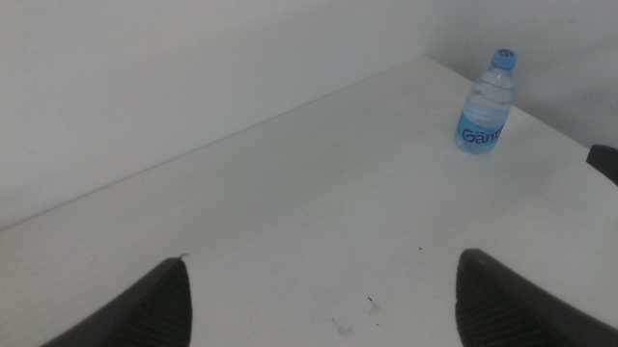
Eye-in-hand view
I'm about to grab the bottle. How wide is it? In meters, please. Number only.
0.058
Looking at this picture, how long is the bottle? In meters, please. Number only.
0.162
